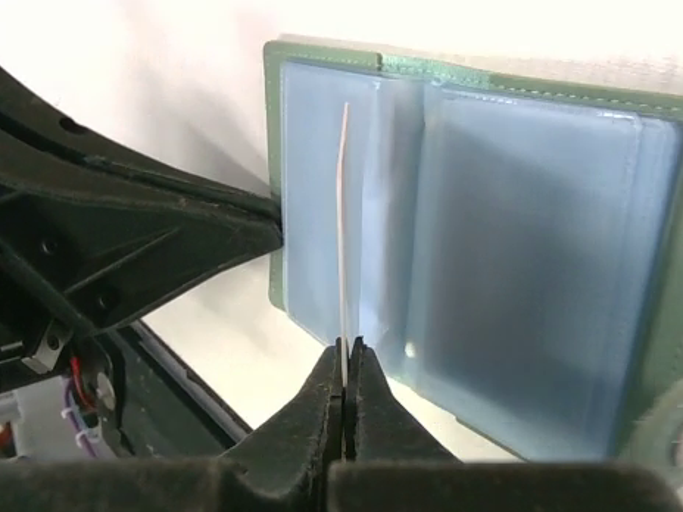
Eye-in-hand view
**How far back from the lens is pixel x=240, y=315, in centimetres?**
27.5 centimetres

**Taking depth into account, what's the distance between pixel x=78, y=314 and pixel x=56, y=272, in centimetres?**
1.7 centimetres

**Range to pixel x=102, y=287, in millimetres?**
216 millimetres

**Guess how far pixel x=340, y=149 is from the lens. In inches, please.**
7.0 inches

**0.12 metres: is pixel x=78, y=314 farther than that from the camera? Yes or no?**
Yes

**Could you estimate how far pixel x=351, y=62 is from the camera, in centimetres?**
18.5 centimetres

